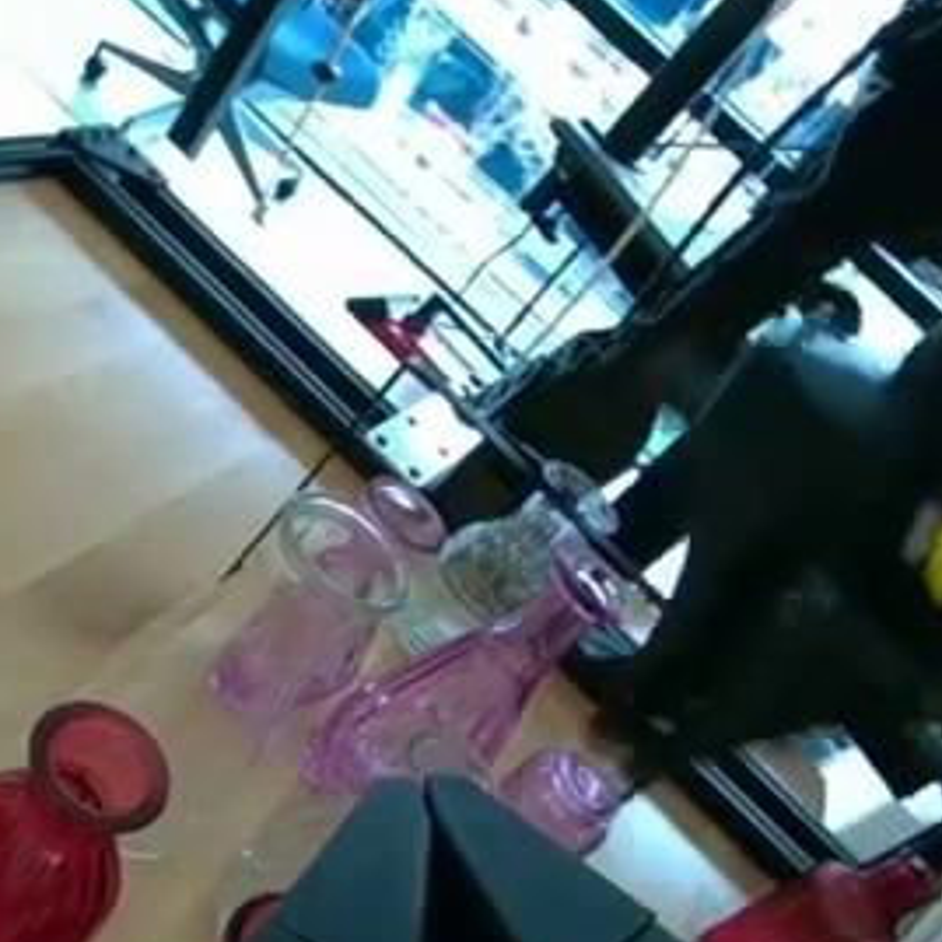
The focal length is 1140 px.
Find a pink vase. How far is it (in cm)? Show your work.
Position in the image: (456, 695)
Endpoints: (439, 644), (503, 744)
Apparent size = sqrt((503 - 439)^2 + (744 - 644)^2) = 119 px
Real size: about 4.9 cm
Distance = focal length * real size / apparent size = 1140 * 4.9 / 119 = 46.9 cm
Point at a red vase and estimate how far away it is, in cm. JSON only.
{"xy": [807, 940], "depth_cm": 60.9}
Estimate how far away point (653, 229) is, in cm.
107.3
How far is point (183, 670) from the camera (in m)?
0.516
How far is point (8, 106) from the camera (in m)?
2.593
